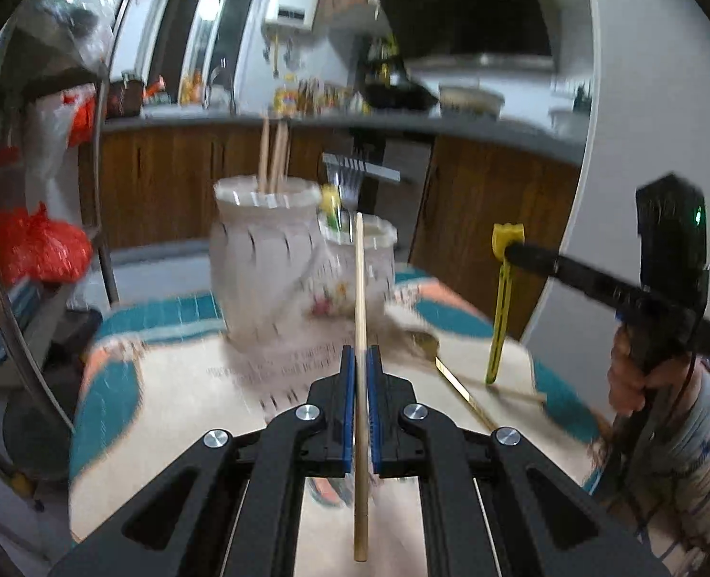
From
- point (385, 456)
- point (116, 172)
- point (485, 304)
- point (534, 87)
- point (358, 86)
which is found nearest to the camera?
point (385, 456)

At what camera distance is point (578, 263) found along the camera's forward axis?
0.465 feet

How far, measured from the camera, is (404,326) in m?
0.31

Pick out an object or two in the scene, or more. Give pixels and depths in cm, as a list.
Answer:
- yellow plastic utensil [500,315]: 21.2 cm
- wooden chopstick [359,277]: 16.1 cm
- gold spoon [450,375]: 24.8 cm

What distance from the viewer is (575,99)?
563mm

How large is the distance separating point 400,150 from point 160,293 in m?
1.16

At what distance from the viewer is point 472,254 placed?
64.8 centimetres

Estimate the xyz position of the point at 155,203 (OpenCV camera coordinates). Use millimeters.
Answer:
(-1035, -438, 1225)

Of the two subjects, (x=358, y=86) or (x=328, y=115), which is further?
(x=358, y=86)

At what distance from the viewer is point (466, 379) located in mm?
247

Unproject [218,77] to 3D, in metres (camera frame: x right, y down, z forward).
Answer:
(-0.943, -1.448, 1.473)

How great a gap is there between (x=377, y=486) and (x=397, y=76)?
1.35 metres

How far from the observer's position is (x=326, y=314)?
25.6cm

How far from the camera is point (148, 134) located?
1.03m

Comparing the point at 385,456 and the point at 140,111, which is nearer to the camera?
the point at 385,456

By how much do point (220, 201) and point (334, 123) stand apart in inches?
40.96

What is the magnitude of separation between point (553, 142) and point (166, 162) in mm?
1562

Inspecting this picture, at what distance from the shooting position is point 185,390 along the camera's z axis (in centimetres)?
18.3
